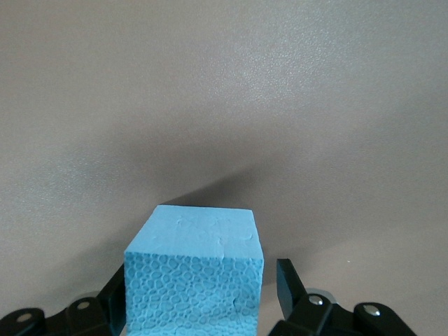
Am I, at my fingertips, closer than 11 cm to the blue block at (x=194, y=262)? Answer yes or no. yes
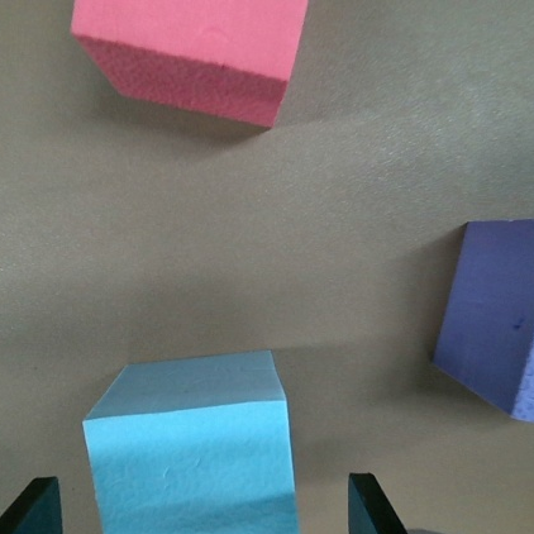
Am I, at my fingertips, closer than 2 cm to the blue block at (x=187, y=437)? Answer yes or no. no
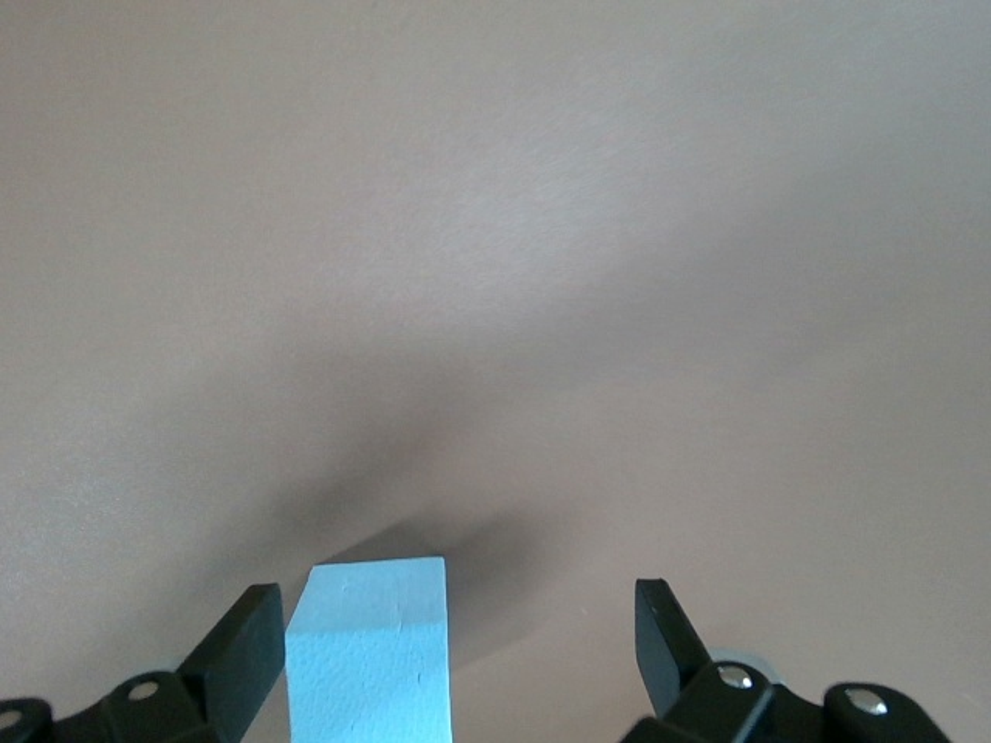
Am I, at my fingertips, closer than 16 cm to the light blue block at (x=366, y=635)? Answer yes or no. yes
